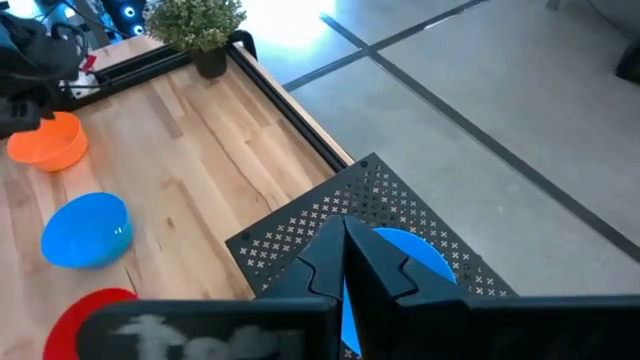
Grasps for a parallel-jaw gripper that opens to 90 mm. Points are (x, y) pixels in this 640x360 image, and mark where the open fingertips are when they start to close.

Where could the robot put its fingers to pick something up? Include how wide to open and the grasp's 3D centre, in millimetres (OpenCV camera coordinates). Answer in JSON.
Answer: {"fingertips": [[41, 263], [78, 245]], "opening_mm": 50, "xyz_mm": [-381, 111, 475]}

